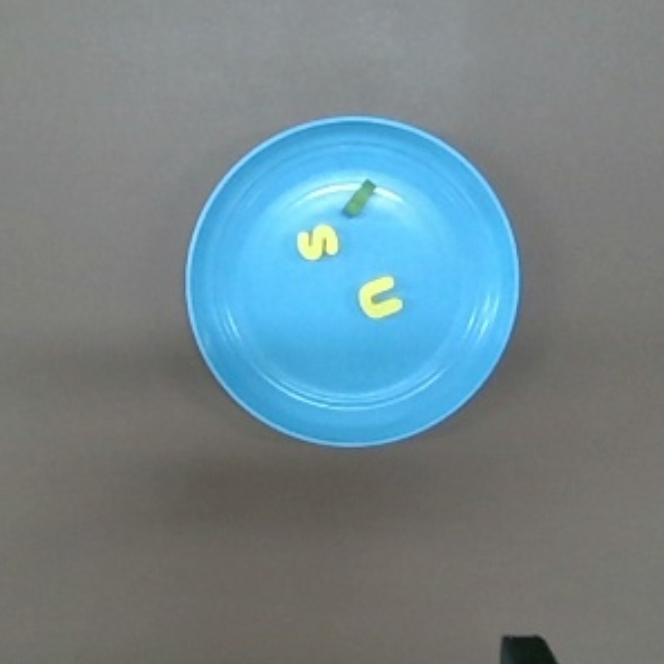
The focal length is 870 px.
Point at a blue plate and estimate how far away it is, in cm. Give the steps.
Position in the image: (343, 372)
Endpoints: (186, 281), (517, 281)
Span in pixels = 517 - 186 = 331 px
Actual span ≈ 19.6 cm
Distance = focal length · actual span / span in pixels = 870 · 19.6 / 331 = 51.5 cm
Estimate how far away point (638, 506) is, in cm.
56.3
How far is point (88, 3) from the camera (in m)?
0.51
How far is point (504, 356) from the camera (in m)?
0.55
